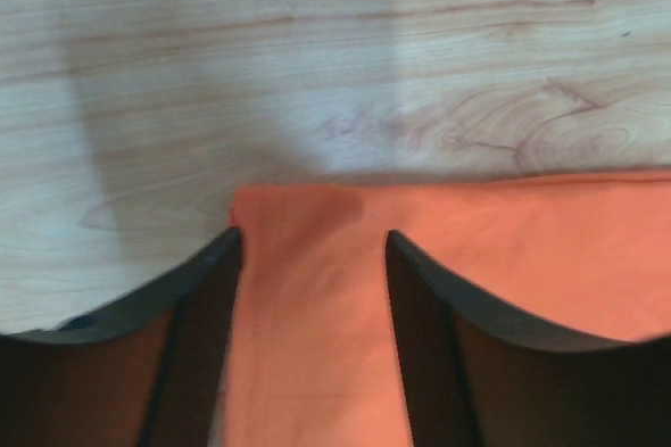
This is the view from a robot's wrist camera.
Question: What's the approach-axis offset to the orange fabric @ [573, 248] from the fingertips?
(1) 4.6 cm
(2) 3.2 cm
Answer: (2) 3.2 cm

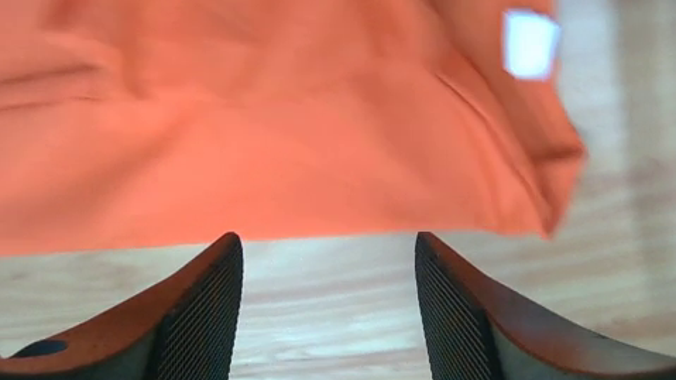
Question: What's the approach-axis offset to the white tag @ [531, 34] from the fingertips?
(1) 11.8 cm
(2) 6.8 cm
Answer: (1) 11.8 cm

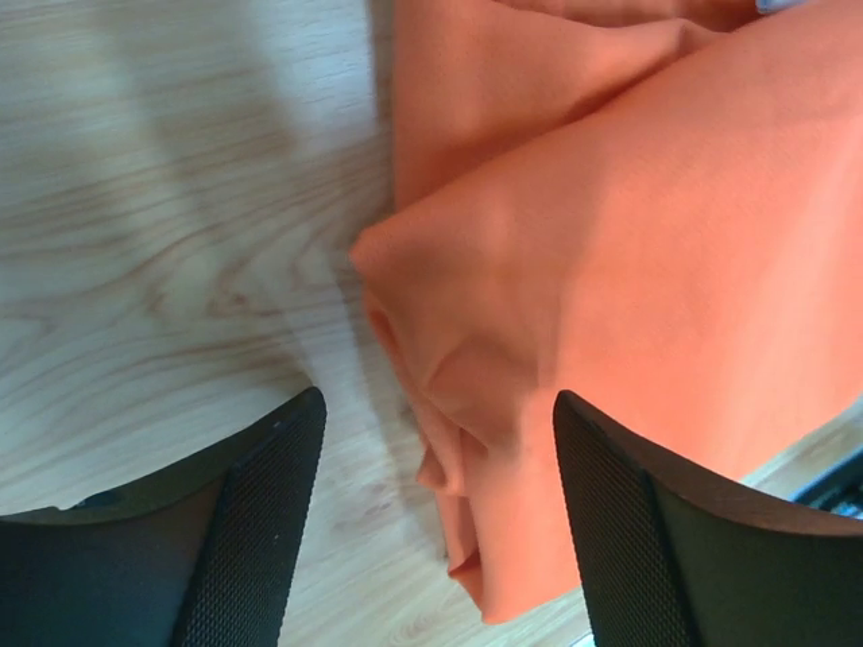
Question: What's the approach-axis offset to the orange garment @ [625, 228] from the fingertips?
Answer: 2.2 cm

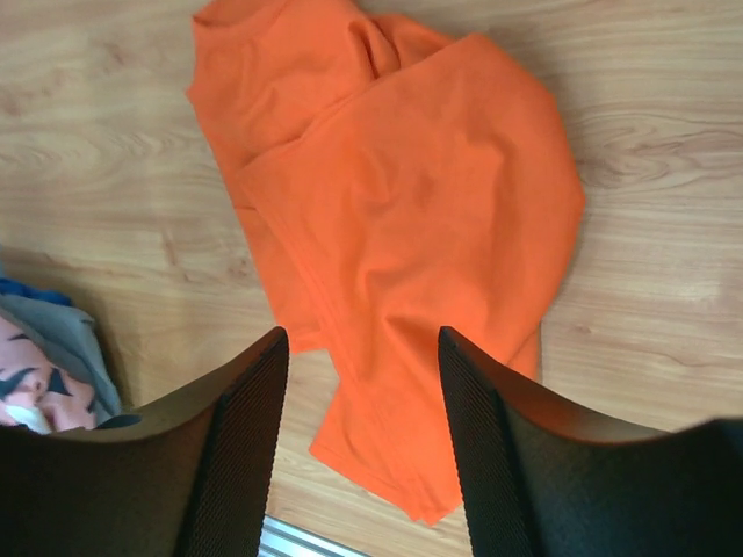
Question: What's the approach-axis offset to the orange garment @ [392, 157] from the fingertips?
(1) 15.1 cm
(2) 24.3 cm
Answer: (1) 15.1 cm

